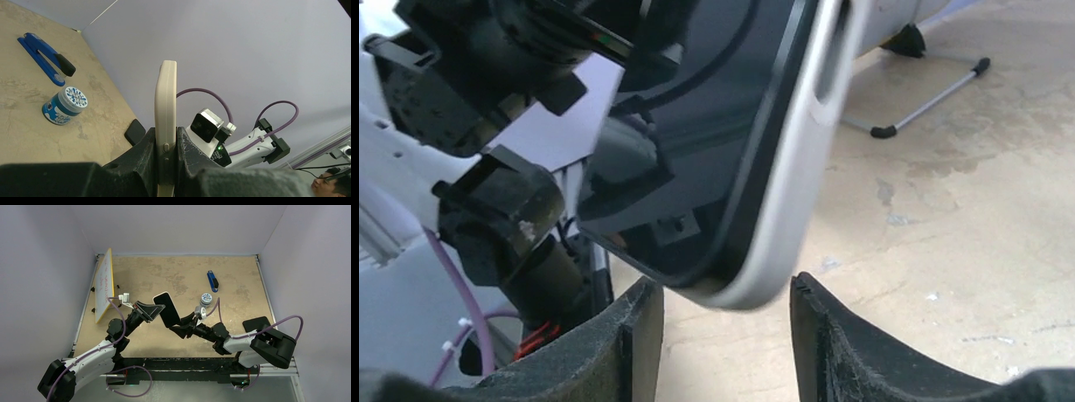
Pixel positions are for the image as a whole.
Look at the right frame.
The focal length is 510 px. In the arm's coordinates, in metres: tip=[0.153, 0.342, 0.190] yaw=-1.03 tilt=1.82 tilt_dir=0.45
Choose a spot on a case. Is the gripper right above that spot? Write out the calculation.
Case: at (799, 164)
Spot straight below the gripper: (726, 281)
Error right in the image ≈ 0.032 m
Error up in the image ≈ -0.032 m, after correcting for the viewing angle (in raw pixels, the point is above the landing spot)
Image right, in the arm's axes = (cos(yaw), sin(yaw)) = (cos(-1.03), sin(-1.03)) = (0.515, -0.857)
Image up, in the arm's axes = (-sin(yaw), cos(yaw)) = (0.857, 0.515)
Move = error right × image right + error up × image up = 0.032 × (0.515, -0.857) + (-0.032) × (0.857, 0.515) = (-0.011, -0.044) m
New position = tip + move = (0.153, 0.342) + (-0.011, -0.044) = (0.142, 0.298) m
Length of the move = √((-0.011)² + (-0.044)²) = 0.045 m
Lined up (within 0.02 m)? 0.045 ≥ 0.02, so no
